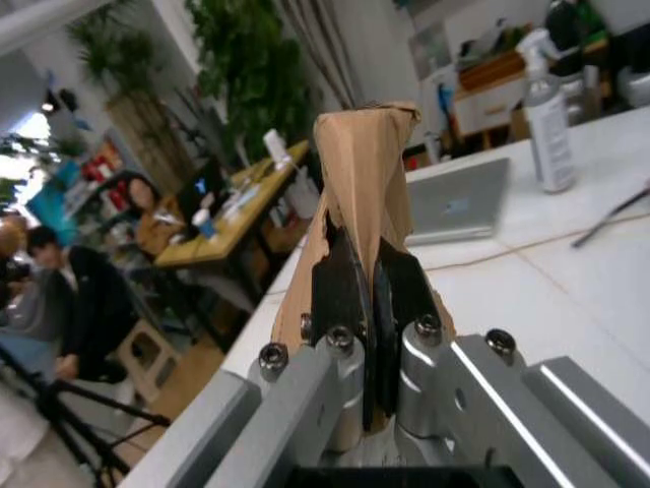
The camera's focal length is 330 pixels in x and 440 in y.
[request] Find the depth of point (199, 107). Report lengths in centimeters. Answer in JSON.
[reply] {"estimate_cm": 332.3}
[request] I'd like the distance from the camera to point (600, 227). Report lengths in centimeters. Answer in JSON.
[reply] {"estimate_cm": 50.0}
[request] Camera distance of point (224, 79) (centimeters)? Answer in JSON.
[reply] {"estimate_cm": 272.9}
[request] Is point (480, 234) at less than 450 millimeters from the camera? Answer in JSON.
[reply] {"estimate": false}
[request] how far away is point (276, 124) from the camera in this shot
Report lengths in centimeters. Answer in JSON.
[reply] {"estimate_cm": 273.1}
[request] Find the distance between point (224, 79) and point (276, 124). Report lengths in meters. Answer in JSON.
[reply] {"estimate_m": 0.516}
